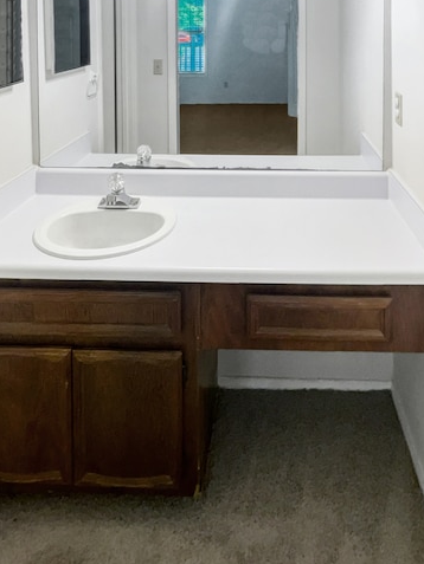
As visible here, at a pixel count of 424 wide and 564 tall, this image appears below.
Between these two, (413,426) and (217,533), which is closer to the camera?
(217,533)

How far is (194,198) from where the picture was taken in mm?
3469

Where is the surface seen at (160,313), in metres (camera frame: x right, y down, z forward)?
(-0.14, 0.08, 2.59)

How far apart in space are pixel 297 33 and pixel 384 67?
319 millimetres

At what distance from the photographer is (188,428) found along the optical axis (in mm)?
2656

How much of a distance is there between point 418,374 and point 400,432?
45 centimetres

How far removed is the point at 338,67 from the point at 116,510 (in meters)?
1.70

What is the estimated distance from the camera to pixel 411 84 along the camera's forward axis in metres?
2.98

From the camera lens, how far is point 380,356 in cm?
379

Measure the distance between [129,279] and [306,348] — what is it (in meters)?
0.50

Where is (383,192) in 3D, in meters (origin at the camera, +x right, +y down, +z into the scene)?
(0.58, -0.30, 3.42)

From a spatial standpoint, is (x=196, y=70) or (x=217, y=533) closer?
(x=217, y=533)

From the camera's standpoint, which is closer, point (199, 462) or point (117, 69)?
point (199, 462)

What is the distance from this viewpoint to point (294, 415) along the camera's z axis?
3.52 m

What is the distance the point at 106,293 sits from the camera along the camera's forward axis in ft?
8.50

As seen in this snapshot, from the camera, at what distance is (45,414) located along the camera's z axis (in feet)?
8.62

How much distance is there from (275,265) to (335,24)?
4.03 ft

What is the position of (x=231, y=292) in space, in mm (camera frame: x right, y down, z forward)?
(51, 28, 2577)

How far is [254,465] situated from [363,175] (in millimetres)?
1067

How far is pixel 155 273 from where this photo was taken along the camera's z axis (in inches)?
100

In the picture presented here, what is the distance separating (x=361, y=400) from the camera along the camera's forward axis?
3.69 m
